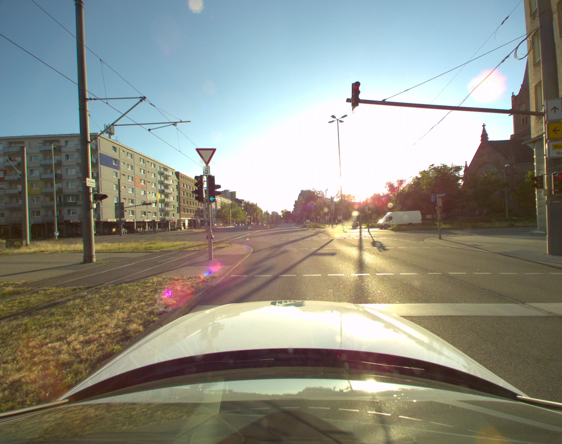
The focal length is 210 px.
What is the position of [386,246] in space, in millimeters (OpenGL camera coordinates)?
(5876, -1491, -12230)

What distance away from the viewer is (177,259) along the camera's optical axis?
31.3ft

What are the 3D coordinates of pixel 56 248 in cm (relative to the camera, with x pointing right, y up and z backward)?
(-1455, -171, -1338)

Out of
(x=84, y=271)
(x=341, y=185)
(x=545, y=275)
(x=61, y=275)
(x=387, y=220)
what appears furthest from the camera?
(x=387, y=220)

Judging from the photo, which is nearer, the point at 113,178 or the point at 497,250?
the point at 497,250

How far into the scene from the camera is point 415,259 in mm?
8062

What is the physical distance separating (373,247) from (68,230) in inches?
2342

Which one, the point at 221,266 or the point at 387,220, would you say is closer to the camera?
the point at 221,266

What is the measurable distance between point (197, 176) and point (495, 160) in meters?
90.5

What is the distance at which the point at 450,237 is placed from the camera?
17.5 m

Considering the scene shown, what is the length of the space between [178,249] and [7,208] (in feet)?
190

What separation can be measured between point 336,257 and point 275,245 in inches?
234

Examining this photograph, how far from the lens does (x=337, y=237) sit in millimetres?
18654

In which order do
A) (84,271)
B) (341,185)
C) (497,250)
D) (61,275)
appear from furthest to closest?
1. (341,185)
2. (497,250)
3. (84,271)
4. (61,275)

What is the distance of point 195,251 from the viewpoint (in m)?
12.2

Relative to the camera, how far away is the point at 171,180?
70.1 meters

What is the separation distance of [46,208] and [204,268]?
2287 inches

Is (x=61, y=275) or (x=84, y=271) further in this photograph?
(x=84, y=271)

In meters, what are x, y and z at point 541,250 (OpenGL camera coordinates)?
(11.06, -1.28, -9.08)

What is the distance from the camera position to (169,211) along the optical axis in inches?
2652

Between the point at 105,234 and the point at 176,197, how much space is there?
26188 mm

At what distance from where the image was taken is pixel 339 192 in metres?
32.8

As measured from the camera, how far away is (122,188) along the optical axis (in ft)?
161
